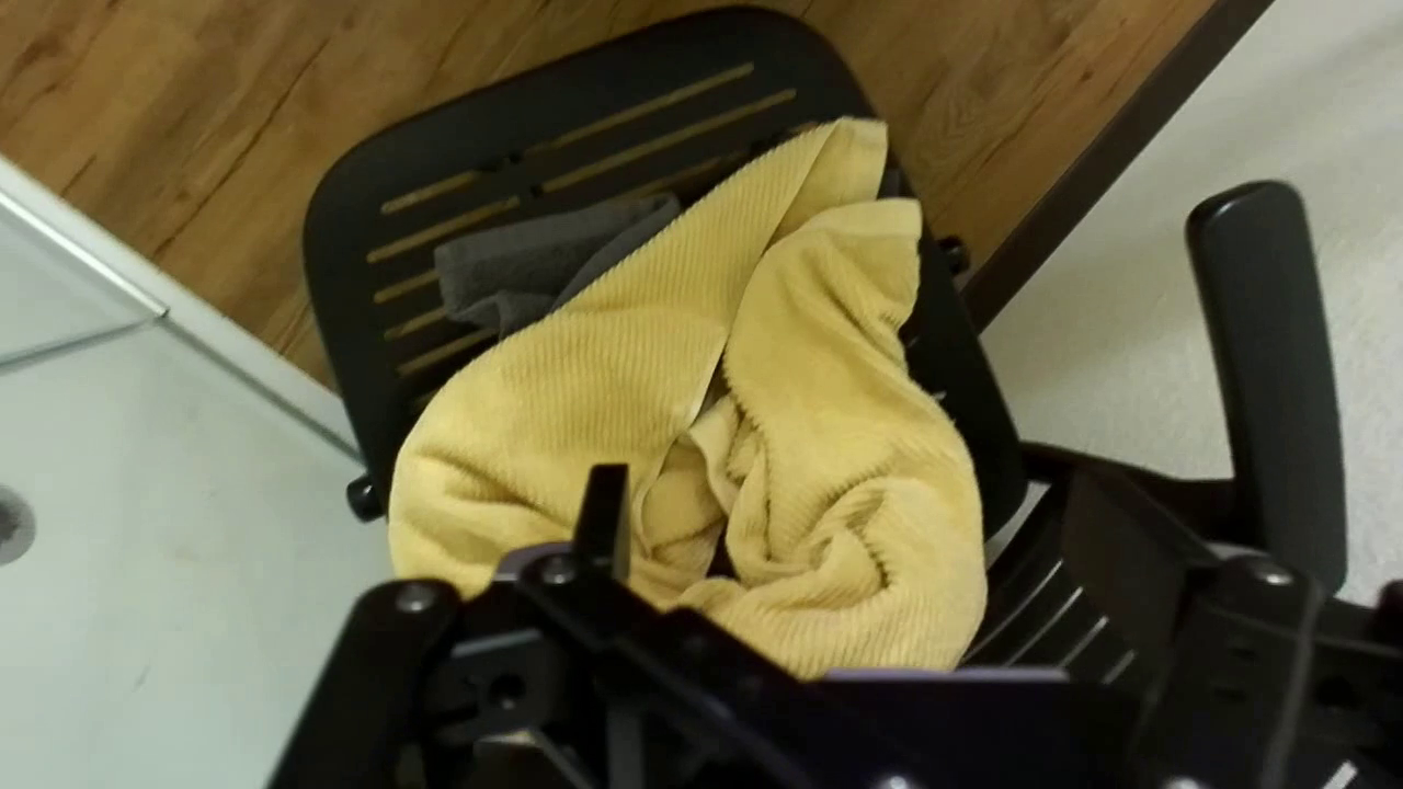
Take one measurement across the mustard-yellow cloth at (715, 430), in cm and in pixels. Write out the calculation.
Real span ≈ 37.5 cm
Opposite edges: (389, 498), (922, 388)
Span in pixels = √((922 - 389)² + (498 - 388)²) = 544 px
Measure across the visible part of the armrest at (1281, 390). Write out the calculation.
Real span ≈ 5.5 cm
Opposite edges: (1222, 399), (1334, 383)
Span in pixels = √((1334 - 1222)² + (399 - 383)²) = 113 px
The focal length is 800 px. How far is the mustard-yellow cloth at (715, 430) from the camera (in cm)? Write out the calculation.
Distance = focal length × real span / span in pixels = 800 × 37.5 / 544 = 55.1 cm
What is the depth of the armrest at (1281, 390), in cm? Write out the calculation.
Distance = focal length × real span / span in pixels = 800 × 5.5 / 113 = 38.9 cm
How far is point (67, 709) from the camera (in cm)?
102.1
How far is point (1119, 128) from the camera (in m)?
1.14
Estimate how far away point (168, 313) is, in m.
0.96
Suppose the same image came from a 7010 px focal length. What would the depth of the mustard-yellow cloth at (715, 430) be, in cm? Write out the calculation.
Distance = focal length × real span / span in pixels = 7010 × 37.5 / 544 = 483.2 cm
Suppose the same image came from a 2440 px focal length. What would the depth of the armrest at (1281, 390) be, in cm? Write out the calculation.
Distance = focal length × real span / span in pixels = 2440 × 5.5 / 113 = 118.8 cm
